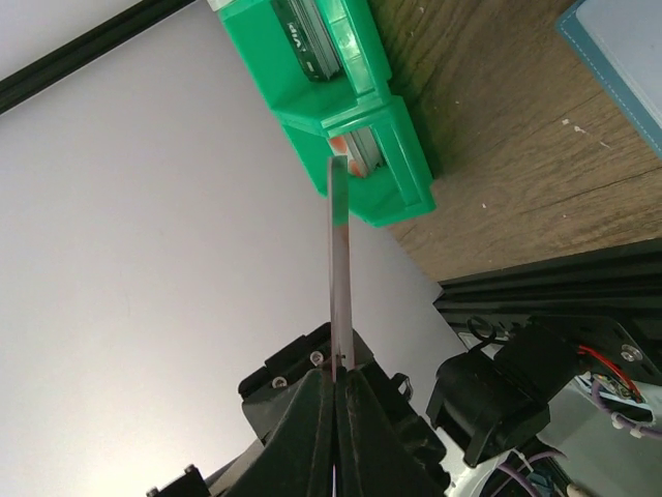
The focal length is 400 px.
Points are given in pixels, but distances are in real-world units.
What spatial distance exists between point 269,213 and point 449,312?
1.136ft

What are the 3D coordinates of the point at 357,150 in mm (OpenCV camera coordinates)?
(33, -114, 471)

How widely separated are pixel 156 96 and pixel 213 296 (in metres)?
0.376

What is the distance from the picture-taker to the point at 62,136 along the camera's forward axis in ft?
2.278

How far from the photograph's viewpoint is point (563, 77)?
0.230 m

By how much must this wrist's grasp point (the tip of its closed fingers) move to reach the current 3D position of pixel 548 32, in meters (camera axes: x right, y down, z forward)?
(0.120, -0.153, 0.125)

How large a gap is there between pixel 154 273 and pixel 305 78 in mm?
413

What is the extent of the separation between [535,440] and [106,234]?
0.800m

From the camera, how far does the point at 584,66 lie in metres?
0.216

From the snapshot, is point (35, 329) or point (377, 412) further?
point (35, 329)

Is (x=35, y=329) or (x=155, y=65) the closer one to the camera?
(x=35, y=329)

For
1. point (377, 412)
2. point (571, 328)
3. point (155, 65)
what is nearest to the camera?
point (377, 412)

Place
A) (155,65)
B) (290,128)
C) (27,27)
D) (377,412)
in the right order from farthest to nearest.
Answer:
(155,65) > (27,27) > (290,128) > (377,412)

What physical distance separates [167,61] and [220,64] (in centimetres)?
9.7

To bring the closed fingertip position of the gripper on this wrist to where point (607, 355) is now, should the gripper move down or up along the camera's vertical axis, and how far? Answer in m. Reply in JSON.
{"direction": "down", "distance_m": 0.059}

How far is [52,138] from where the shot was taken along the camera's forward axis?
0.692 metres

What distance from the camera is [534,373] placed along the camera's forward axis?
14.55 inches

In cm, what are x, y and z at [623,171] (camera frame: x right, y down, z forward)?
(17.5, -4.6, 23.7)

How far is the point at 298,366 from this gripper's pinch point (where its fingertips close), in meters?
0.119

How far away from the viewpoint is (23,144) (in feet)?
2.248

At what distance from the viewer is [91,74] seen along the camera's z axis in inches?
28.20

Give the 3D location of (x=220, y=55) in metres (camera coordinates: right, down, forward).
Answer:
(-0.202, -0.360, 0.747)

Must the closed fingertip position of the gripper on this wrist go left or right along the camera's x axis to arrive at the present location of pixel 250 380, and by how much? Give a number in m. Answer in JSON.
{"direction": "left", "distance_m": 0.043}

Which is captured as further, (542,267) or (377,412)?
(542,267)

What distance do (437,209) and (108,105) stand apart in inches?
24.03

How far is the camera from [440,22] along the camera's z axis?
0.281 m

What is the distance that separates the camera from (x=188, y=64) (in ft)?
2.423
